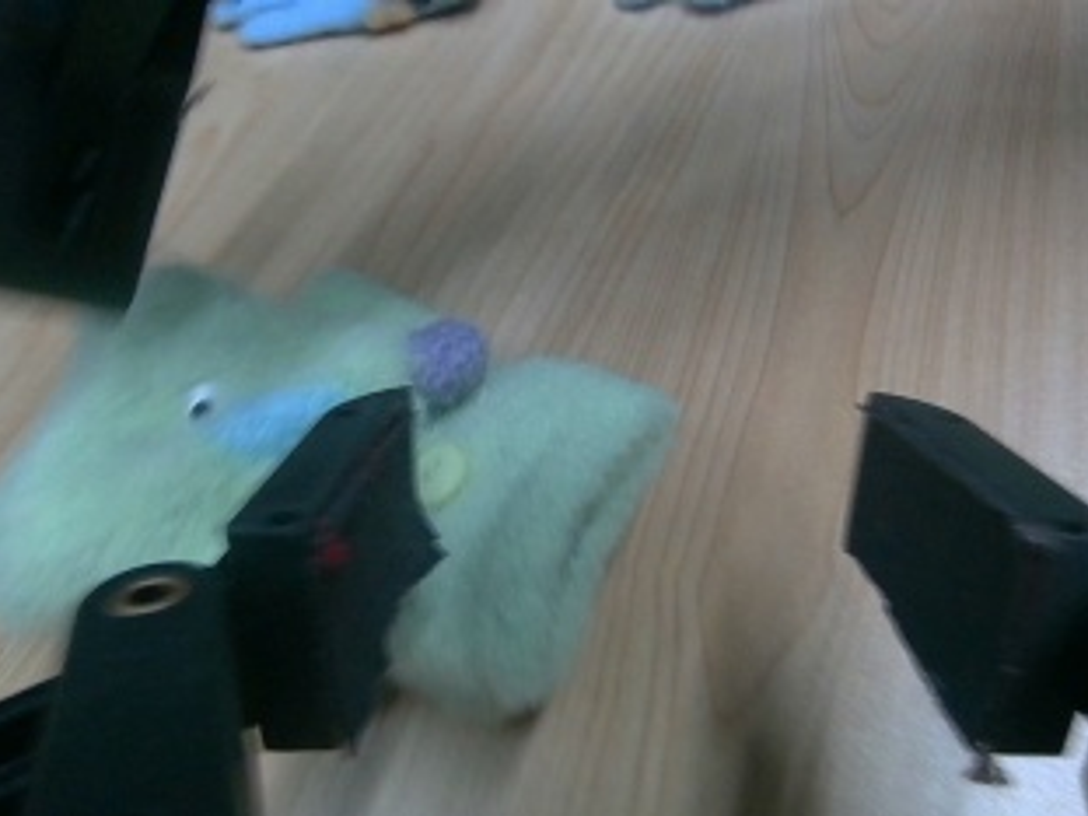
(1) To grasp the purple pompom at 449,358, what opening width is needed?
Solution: 17 mm
